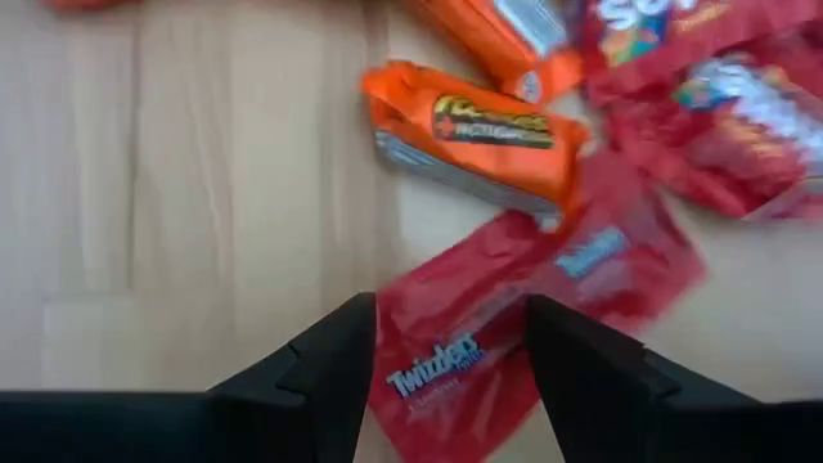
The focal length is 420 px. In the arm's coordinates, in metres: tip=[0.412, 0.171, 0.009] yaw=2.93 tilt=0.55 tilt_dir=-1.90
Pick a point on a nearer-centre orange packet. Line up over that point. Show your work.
Nearer-centre orange packet: at (476, 139)
Where the gripper would land: (448, 305)
Error right in the picture: about 0.006 m
Error up in the picture: about 0.044 m
Picture right, in the arm's axes = (cos(yaw), sin(yaw)) = (cos(2.93), sin(2.93)) = (-0.978, 0.210)
Picture up, in the arm's axes = (-sin(yaw), cos(yaw)) = (-0.210, -0.978)
Move = error right * picture right + error up * picture up = 0.006 * (-0.978, 0.210) + 0.044 * (-0.210, -0.978) = (-0.015, -0.042) m
New position = tip + move = (0.412, 0.171) + (-0.015, -0.042) = (0.397, 0.129) m
Length of the move = sqrt((-0.015)^2 + (-0.042)^2) = 0.045 m
Lined up before the move (within 0.02 m)? 0.045 >= 0.02, so no
